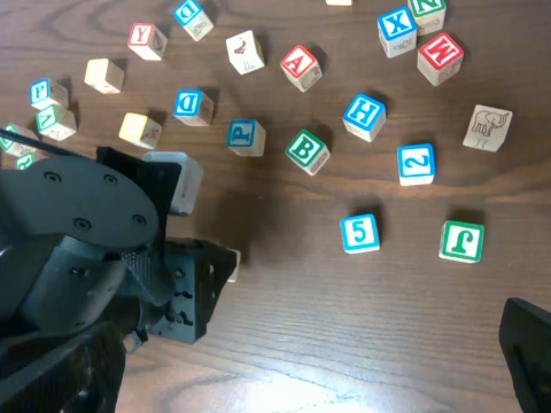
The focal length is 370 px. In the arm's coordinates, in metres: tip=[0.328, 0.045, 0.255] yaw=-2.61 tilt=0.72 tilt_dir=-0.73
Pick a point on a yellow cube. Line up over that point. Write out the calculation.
Yellow cube: at (139, 132)
Spot straight below the gripper: (372, 311)
Gap right in the picture ≈ -0.248 m
Gap up in the picture ≈ 0.189 m
Picture right, in the arm's axes = (cos(yaw), sin(yaw)) = (cos(-2.61), sin(-2.61)) = (-0.862, -0.507)
Picture up, in the arm's axes = (-sin(yaw), cos(yaw)) = (0.507, -0.862)
Move = gap right × picture right + gap up × picture up = -0.248 × (-0.862, -0.507) + 0.189 × (0.507, -0.862) = (0.310, -0.037) m
New position = tip + move = (0.328, 0.045) + (0.310, -0.037) = (0.638, 0.008) m
Distance to move = √(0.310² + (-0.037)²) = 0.312 m
Already lined up (within 0.02 m)? 0.312 ≥ 0.02, so no
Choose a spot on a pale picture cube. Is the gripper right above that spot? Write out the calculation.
Pale picture cube: at (460, 241)
Spot straight below the gripper: (372, 311)
Gap right in the picture ≈ 0.076 m
Gap up in the picture ≈ 0.058 m
Picture right, in the arm's axes = (cos(yaw), sin(yaw)) = (cos(-2.61), sin(-2.61)) = (-0.862, -0.507)
Picture up, in the arm's axes = (-sin(yaw), cos(yaw)) = (0.507, -0.862)
Move = gap right × picture right + gap up × picture up = 0.076 × (-0.862, -0.507) + 0.058 × (0.507, -0.862) = (-0.036, -0.089) m
New position = tip + move = (0.328, 0.045) + (-0.036, -0.089) = (0.292, -0.044) m
Distance to move = √((-0.036)² + (-0.089)²) = 0.096 m
Lined up (within 0.02 m)? 0.096 ≥ 0.02, so no
